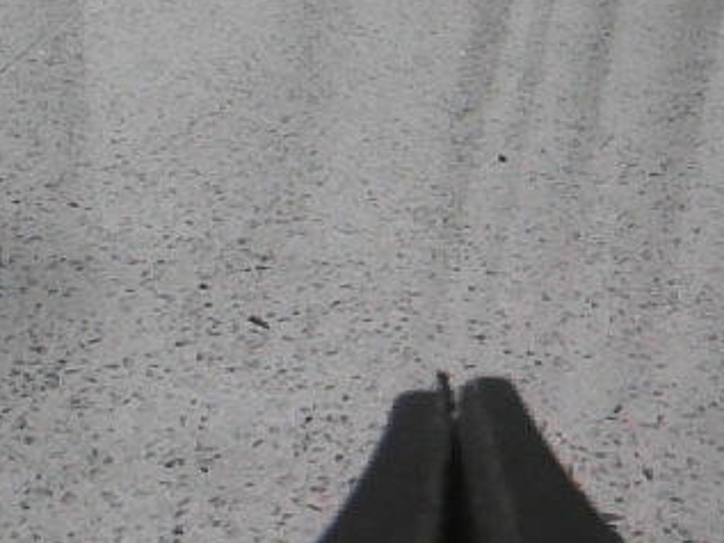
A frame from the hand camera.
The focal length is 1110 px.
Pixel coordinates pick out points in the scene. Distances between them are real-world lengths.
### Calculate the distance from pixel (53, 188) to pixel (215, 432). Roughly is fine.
roughly 12 centimeters

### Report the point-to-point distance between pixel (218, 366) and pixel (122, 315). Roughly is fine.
Best guess: 3 centimeters.

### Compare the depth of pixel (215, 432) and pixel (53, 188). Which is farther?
The more distant is pixel (53, 188).

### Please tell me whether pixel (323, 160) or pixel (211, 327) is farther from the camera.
Pixel (323, 160) sits farther back.

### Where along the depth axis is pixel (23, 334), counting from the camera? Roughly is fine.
Looks like 27 centimeters.

